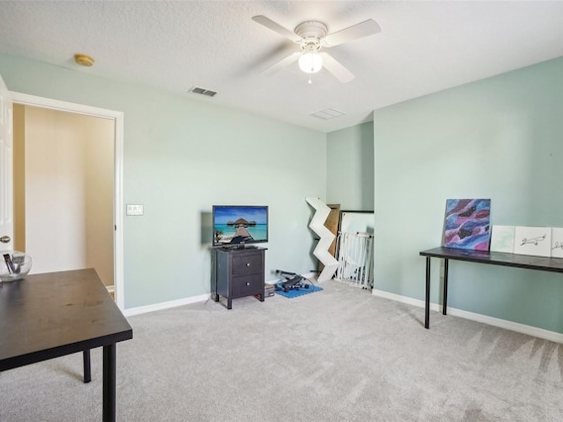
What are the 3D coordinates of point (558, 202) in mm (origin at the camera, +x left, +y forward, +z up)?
(-2451, 2499, 75)

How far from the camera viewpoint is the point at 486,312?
9.56ft

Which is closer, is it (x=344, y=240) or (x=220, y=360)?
(x=220, y=360)

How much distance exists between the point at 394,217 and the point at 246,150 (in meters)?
2.20

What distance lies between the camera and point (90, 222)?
3968 millimetres

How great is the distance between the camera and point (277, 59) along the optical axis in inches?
103

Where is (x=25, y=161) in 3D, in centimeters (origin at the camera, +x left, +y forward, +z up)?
(304, 359, 58)

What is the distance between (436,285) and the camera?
3.29m

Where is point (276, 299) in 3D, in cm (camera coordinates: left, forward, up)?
(6, 371, -112)

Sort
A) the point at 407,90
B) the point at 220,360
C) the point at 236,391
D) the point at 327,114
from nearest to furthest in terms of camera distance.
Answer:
the point at 236,391
the point at 220,360
the point at 407,90
the point at 327,114

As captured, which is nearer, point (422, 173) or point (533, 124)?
point (533, 124)

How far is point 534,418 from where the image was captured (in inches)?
62.8

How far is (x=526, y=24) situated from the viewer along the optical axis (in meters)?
2.02

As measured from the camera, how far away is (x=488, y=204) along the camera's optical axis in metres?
2.91

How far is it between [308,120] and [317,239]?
1947mm

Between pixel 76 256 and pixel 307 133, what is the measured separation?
3745 millimetres

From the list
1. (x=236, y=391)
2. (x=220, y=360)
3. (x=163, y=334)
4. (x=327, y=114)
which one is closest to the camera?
(x=236, y=391)

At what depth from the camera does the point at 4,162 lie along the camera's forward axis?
2.27 metres

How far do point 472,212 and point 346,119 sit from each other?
2186 millimetres

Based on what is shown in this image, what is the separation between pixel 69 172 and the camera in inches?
151

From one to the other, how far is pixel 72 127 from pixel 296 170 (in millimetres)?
3076

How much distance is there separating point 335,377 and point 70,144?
409 cm

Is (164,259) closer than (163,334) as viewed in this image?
No
